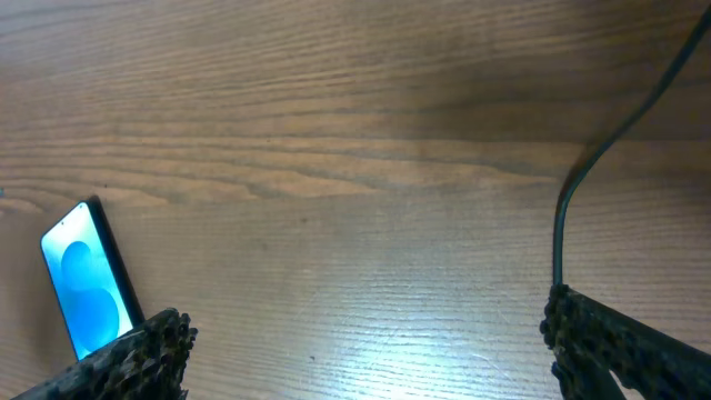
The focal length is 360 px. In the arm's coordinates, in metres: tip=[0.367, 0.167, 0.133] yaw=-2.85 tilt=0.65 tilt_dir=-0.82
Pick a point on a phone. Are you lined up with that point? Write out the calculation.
Phone: pixel (97, 299)
Where the gripper would land, going straight down: (425, 285)
Gap right in the image: about -0.276 m
Gap up in the image: about -0.022 m
Image right, in the arm's axes = (cos(yaw), sin(yaw)) = (cos(-2.85), sin(-2.85)) = (-0.958, -0.287)
Image up, in the arm's axes = (-sin(yaw), cos(yaw)) = (0.287, -0.958)
Move = gap right * image right + gap up * image up = -0.276 * (-0.958, -0.287) + (-0.022) * (0.287, -0.958) = (0.258, 0.100) m
New position = tip + move = (0.367, 0.167) + (0.258, 0.100) = (0.625, 0.267) m
Distance to move = sqrt(0.258^2 + 0.100^2) = 0.277 m
Lined up (within 0.02 m)? 0.277 >= 0.02, so no
